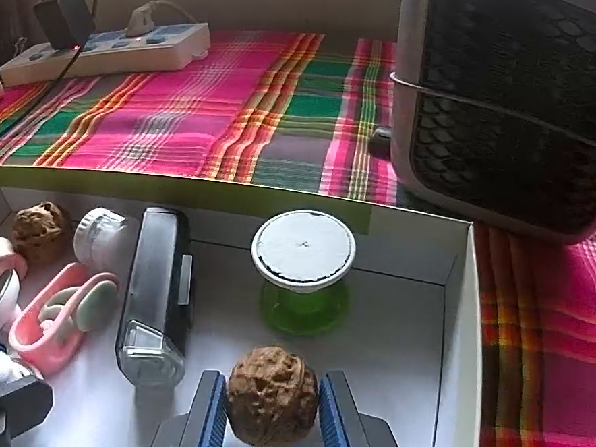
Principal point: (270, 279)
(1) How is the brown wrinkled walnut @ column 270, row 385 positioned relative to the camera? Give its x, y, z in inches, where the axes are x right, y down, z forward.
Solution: (0.0, 1.1, 4.4)
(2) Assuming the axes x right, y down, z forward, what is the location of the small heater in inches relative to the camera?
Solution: (3.8, -3.2, 4.6)
